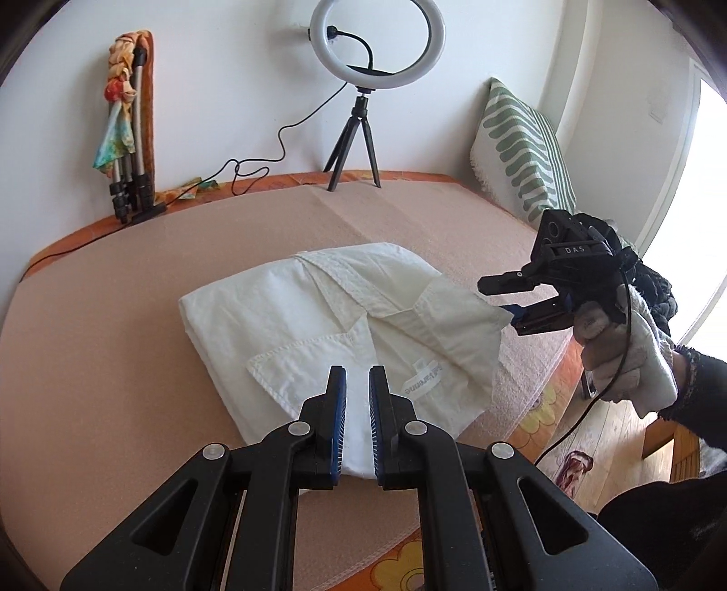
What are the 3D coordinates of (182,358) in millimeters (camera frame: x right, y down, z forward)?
(-151, 50, 197)

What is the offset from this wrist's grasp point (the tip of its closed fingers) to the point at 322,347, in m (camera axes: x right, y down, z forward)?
(-0.026, -0.001, 0.060)

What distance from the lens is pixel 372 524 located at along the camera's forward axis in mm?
140

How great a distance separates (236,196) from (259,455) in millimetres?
474

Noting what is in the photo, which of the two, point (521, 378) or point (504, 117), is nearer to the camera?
point (521, 378)

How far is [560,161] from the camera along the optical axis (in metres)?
0.880

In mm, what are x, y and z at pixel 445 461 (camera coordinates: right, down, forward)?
(22, 43, 61)

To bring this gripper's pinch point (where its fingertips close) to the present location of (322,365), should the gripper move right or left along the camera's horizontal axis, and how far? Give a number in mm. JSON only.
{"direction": "left", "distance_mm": 25}

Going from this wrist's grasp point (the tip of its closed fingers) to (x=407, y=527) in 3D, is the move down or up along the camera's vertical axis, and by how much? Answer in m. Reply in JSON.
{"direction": "down", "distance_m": 0.123}

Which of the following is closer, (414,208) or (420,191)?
(414,208)

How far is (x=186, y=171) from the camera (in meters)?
0.411

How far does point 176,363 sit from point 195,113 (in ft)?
1.429

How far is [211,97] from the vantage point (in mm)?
343

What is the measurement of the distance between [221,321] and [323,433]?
0.493 feet

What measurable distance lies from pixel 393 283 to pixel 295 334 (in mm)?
94

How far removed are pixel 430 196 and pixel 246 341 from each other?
22.59 inches

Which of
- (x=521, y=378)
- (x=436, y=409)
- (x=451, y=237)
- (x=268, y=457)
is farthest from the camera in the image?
(x=451, y=237)

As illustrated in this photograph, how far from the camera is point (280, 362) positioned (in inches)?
6.87

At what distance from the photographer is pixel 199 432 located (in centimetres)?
15.6

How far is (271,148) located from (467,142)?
699 millimetres

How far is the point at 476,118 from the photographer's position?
2.500 ft

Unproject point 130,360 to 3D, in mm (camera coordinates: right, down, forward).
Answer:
(-206, 56, 180)

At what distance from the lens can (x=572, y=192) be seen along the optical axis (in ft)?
3.061

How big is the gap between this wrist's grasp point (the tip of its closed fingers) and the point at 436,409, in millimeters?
87

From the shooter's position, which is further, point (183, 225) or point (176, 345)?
point (183, 225)

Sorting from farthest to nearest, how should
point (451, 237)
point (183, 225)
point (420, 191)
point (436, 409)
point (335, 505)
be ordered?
point (420, 191)
point (451, 237)
point (183, 225)
point (436, 409)
point (335, 505)

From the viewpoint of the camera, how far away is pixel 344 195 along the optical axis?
20.05 inches
